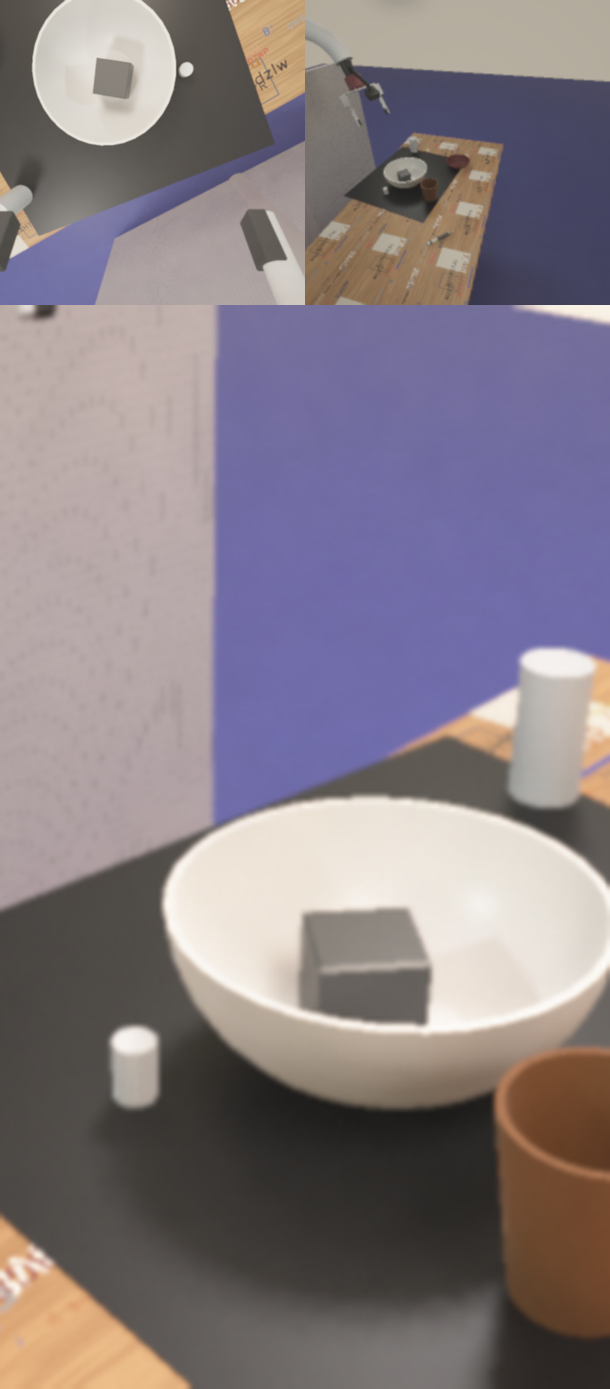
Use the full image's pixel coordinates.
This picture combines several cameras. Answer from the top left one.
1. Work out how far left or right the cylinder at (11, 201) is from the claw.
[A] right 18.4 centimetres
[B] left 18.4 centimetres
[B]
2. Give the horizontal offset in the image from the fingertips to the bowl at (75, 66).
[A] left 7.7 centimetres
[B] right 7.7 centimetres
[A]
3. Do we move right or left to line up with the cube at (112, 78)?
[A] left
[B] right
[A]
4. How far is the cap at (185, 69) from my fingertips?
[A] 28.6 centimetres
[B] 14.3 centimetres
[A]
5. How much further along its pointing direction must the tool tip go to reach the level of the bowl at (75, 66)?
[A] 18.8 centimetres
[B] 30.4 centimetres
[B]
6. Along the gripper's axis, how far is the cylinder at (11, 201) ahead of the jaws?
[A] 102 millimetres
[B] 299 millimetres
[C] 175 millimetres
[C]
